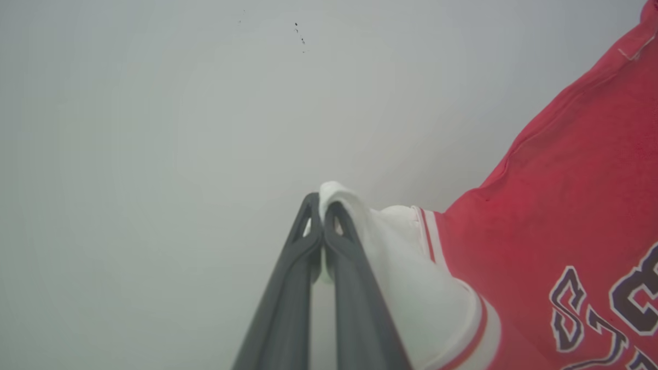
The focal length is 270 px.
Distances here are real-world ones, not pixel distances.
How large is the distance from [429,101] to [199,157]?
1.388ft

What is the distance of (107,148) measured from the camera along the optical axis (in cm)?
40.3

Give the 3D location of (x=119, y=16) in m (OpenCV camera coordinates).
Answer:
(-0.313, -0.253, 0.389)

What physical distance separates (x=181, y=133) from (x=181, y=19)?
17.2 cm

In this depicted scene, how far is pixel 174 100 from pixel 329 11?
0.952 ft

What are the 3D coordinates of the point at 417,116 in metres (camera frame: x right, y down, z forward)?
(0.171, -0.132, 0.508)

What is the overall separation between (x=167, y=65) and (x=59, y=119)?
17.4 centimetres

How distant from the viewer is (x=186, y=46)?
40.6cm

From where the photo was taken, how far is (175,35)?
0.40 m

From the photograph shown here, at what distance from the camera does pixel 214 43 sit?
1.352ft

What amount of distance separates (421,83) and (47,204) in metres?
0.65

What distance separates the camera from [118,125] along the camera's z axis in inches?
15.88

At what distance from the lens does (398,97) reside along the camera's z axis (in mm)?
497

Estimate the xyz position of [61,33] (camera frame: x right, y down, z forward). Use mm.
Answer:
(-394, -224, 377)

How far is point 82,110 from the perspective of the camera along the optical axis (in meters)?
0.39

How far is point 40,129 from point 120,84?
12.5 cm

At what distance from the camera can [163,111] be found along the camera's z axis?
412mm

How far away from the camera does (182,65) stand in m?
0.41
